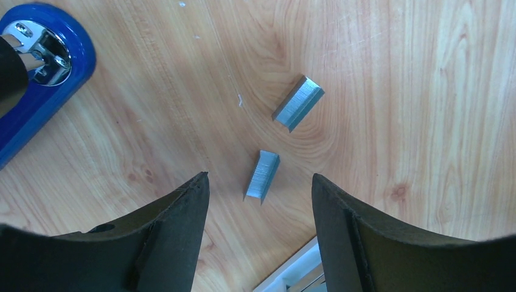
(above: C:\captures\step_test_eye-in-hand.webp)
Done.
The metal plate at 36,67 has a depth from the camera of 109 millimetres.
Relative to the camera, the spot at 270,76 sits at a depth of 137 millimetres.
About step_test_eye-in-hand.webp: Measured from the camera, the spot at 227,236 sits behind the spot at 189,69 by 61 millimetres.
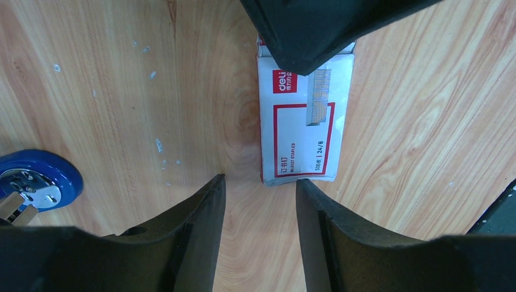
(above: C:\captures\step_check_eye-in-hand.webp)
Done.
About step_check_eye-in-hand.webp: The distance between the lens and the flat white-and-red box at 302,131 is 121 millimetres.
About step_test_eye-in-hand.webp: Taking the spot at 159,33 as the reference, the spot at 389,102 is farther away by 23 millimetres.
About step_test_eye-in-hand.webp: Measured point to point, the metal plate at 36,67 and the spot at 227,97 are 83 millimetres apart.
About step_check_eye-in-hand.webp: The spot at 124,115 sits 126 millimetres from the camera.
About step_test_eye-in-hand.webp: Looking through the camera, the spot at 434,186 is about 180 millimetres away.
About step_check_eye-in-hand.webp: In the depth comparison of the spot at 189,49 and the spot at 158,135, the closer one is the spot at 189,49.
